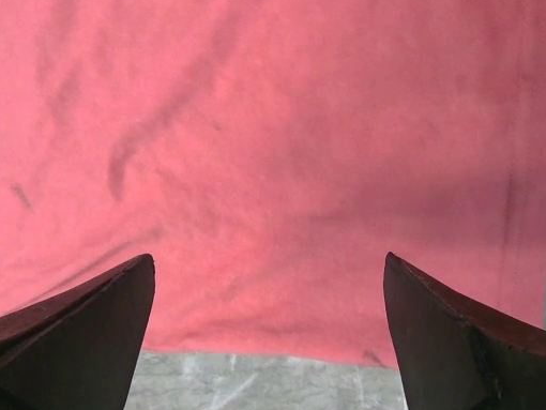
The direct distance between the surface at [266, 105] and the hem at [252, 339] works out to 128 mm.
Seen from the camera, the hem at [252, 339] lies at a depth of 235 mm.
The surface at [66, 278] is more remote from the camera than the surface at [92, 347] by 152 mm.
The camera's distance to the surface at [176, 388] comes out to 260 mm.
